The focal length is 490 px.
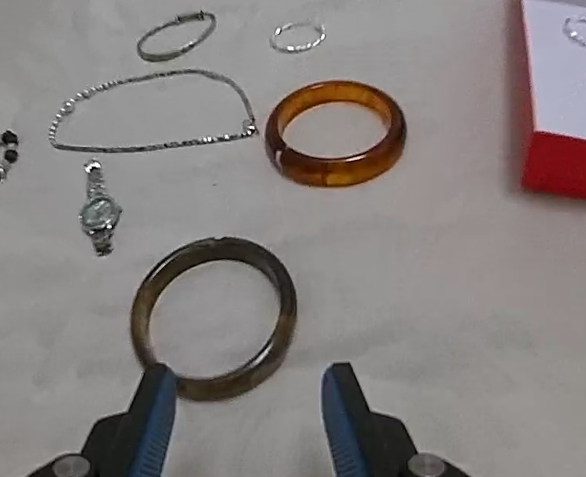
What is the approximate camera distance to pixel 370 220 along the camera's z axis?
0.226 m

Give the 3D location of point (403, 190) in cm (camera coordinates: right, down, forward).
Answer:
(5.4, -2.4, 23.3)

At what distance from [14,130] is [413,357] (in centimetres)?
34.7

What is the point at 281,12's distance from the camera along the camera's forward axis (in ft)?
1.170

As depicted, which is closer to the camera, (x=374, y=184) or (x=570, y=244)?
(x=570, y=244)

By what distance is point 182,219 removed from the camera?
0.249 meters

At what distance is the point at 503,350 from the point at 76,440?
0.186 m

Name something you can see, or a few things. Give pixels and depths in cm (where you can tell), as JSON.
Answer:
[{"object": "amber bangle", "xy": [335, 142]}, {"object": "thin silver bracelet", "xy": [175, 34]}, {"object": "dark bangle", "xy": [213, 328]}, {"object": "small twisted hoop", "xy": [299, 36]}, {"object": "silver chain", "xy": [152, 110]}, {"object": "silver watch", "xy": [101, 212], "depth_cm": 26.5}]

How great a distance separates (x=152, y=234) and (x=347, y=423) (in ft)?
0.583

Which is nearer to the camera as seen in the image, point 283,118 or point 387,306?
point 387,306

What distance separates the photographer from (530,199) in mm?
215

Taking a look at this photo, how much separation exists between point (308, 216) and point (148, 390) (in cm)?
14.4

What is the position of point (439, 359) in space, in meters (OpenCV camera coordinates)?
(0.058, 0.047, 0.182)

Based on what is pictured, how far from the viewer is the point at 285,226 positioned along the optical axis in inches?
9.20

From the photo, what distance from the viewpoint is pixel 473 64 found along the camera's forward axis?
27.9cm

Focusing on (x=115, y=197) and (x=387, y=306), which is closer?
(x=387, y=306)

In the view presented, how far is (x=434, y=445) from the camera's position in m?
0.163

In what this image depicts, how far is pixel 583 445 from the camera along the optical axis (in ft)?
0.487
